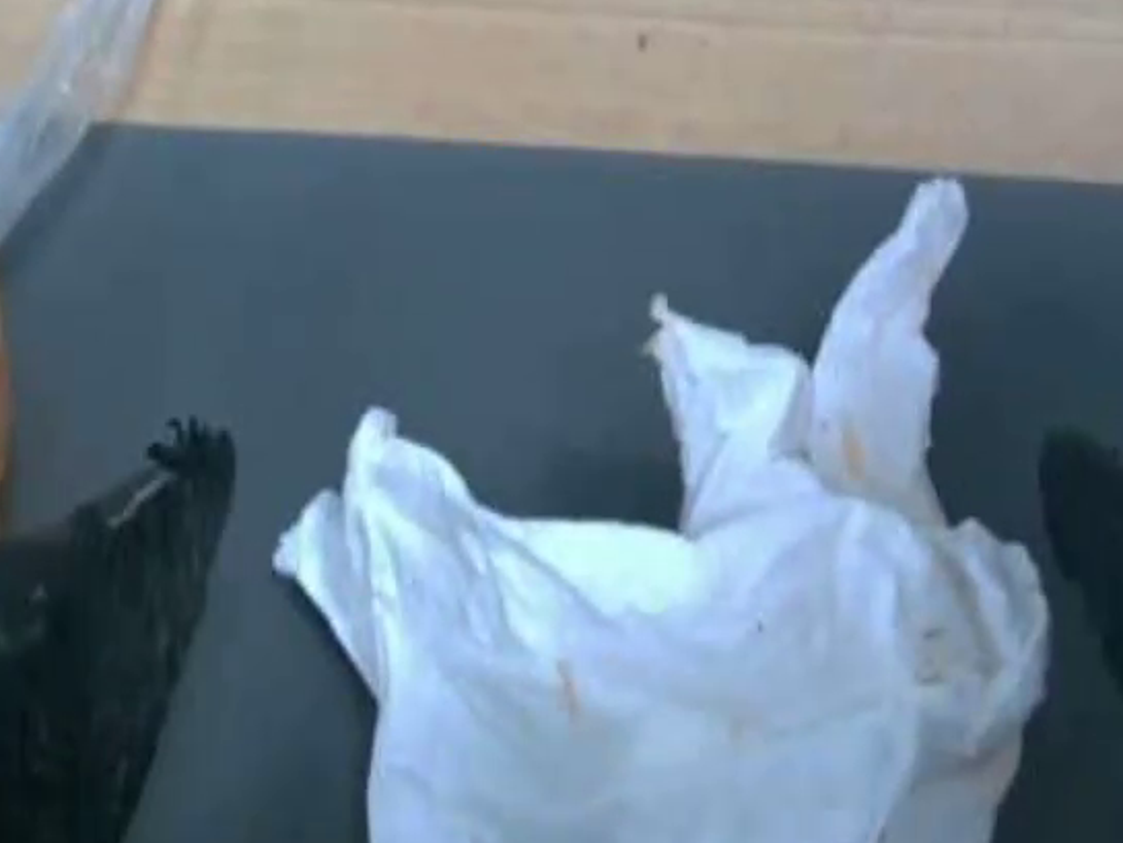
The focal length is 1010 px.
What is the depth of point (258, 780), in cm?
13.4
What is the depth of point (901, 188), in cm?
20.4
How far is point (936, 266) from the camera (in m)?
0.15
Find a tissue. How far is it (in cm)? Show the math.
Position in the image: (736, 728)
Edge pixels: (376, 736), (999, 542)
Size in pixels = √((999 − 376)² + (736 − 542)²) = 653 px
Real size ≈ 7.8 cm
Depth = focal length × real size / size in pixels = 1010 × 7.8 / 653 = 12.1 cm
